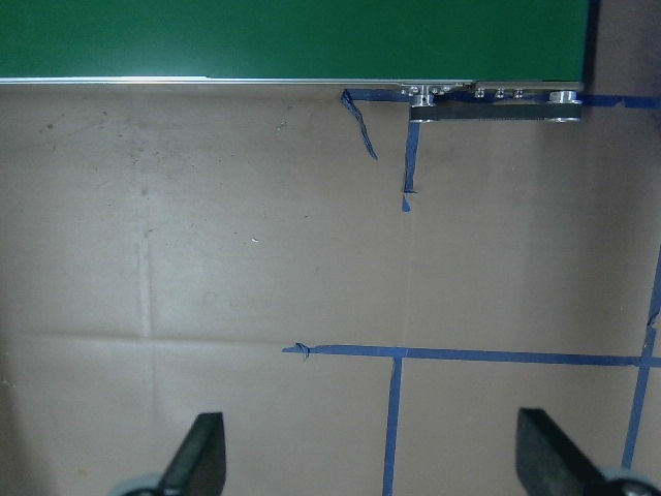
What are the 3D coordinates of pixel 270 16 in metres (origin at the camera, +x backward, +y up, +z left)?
(-0.348, 0.168, 0.045)

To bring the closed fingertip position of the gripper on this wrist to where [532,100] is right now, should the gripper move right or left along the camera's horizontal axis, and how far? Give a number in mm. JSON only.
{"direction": "right", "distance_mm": 138}

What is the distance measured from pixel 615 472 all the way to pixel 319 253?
14.88 inches

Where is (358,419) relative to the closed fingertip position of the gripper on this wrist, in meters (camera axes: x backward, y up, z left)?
(-0.326, -0.115, -0.015)

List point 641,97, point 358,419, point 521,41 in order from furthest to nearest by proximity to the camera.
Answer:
1. point 358,419
2. point 641,97
3. point 521,41

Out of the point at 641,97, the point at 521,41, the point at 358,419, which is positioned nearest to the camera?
the point at 521,41

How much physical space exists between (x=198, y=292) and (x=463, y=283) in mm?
254

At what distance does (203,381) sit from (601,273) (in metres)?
0.399

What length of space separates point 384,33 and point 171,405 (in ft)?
1.317

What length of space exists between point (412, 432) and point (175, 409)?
0.243 meters

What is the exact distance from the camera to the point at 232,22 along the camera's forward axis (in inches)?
13.78

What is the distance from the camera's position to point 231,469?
50.2cm

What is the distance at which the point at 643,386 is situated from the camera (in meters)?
0.469

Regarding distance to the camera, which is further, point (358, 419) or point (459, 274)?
point (358, 419)

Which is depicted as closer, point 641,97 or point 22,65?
point 22,65

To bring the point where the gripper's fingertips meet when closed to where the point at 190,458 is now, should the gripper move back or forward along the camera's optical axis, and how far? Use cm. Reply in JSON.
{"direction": "back", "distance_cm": 4.2}

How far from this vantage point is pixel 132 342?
1.570ft

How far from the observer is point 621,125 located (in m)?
0.422

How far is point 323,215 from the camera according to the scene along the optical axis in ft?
1.467

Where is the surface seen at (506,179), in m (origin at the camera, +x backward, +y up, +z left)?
(-0.435, 0.062, -0.157)

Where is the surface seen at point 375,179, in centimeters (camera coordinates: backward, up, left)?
(-43.9, 6.3, -3.9)

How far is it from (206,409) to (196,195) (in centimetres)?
21.8

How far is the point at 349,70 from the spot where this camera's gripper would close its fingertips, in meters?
0.269

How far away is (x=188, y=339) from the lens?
1.561 feet

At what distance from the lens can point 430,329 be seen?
1.527 feet

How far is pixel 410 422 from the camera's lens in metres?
0.485

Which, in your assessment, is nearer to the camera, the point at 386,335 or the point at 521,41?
the point at 521,41
